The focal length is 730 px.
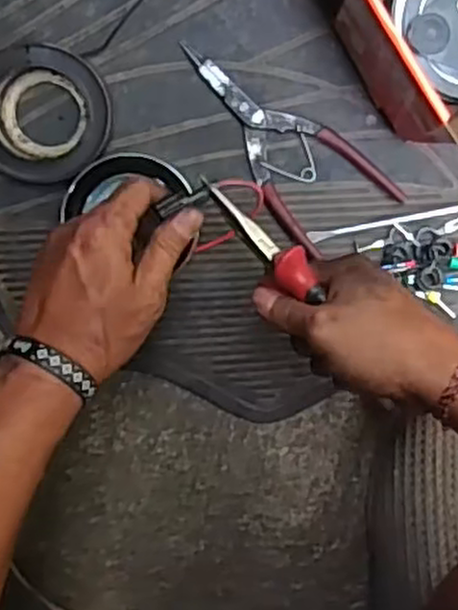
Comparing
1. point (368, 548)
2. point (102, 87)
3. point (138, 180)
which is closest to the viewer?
point (138, 180)

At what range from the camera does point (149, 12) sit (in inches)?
20.40

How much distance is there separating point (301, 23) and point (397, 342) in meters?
0.260

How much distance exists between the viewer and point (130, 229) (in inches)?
16.60

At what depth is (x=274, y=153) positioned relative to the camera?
53.0 centimetres

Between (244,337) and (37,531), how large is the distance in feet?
0.695

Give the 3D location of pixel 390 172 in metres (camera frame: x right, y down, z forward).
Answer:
(0.121, -0.100, 0.534)

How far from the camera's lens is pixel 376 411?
57.1cm

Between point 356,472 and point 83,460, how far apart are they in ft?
0.679

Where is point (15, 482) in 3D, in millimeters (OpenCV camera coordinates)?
(-101, 84, 380)

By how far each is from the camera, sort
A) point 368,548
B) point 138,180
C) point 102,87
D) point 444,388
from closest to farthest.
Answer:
point 444,388 < point 138,180 < point 102,87 < point 368,548

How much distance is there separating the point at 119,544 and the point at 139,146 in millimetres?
301

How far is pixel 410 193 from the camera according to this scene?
53.8 centimetres

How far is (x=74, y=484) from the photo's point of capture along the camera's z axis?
23.42 inches

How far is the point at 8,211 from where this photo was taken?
0.556 m

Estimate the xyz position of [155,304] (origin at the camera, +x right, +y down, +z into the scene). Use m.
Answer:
(-0.041, -0.002, 0.429)

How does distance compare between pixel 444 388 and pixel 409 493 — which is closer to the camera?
pixel 444 388

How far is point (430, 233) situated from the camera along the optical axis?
0.543 meters

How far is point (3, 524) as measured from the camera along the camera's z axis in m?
0.373

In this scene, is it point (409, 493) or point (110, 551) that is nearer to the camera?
point (409, 493)

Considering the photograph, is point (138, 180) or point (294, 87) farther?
point (294, 87)

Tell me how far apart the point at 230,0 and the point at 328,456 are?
1.143 feet
